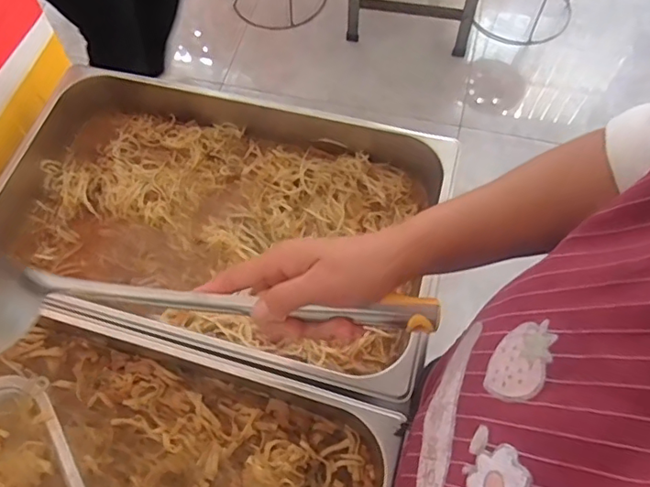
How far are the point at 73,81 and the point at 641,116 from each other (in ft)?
2.099

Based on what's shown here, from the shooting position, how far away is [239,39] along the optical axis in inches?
73.95

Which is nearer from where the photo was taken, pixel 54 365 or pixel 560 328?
pixel 560 328

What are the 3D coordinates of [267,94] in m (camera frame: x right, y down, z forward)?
(-0.205, -0.525, 1.907)

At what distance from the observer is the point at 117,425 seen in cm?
55.0

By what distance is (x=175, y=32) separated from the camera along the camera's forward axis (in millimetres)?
1972

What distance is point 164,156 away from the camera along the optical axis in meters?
0.701

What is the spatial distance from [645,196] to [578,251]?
0.133 feet

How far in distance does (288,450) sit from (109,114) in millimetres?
496

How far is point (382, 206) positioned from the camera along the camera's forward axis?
2.250 ft

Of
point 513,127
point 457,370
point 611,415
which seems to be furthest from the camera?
point 513,127

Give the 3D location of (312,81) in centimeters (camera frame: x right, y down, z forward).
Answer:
(-4.6, -55.8, 187.8)

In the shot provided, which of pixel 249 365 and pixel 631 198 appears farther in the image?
pixel 249 365

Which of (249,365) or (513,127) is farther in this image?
(513,127)

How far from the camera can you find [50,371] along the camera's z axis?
584 millimetres

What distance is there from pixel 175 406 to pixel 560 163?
0.422 meters

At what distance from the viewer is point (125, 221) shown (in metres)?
0.679

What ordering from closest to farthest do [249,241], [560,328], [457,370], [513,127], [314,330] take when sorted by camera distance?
[560,328] → [457,370] → [314,330] → [249,241] → [513,127]

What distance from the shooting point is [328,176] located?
700mm

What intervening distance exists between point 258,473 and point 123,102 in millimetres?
514

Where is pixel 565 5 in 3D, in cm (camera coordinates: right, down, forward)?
(81.6, -81.6, 192.2)

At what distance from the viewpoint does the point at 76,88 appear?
69.8cm

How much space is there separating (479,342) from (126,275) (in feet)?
1.542
